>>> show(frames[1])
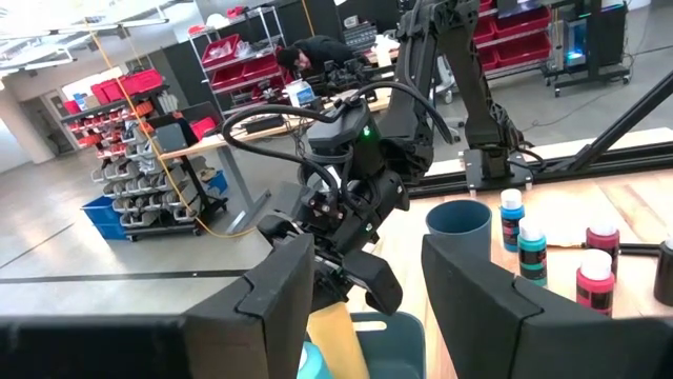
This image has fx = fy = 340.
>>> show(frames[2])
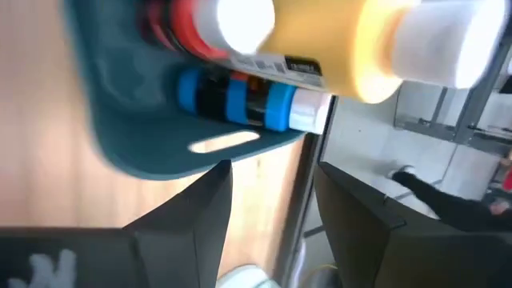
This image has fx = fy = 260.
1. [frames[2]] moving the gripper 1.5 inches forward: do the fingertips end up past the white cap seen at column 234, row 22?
yes
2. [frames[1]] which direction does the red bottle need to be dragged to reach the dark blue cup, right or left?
left
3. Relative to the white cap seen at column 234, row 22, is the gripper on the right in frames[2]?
yes
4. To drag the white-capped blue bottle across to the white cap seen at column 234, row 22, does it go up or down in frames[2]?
up
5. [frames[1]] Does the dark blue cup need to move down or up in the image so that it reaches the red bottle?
down
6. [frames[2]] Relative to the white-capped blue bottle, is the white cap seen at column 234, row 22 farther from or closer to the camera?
closer
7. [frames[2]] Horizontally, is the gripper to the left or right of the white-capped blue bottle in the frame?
right
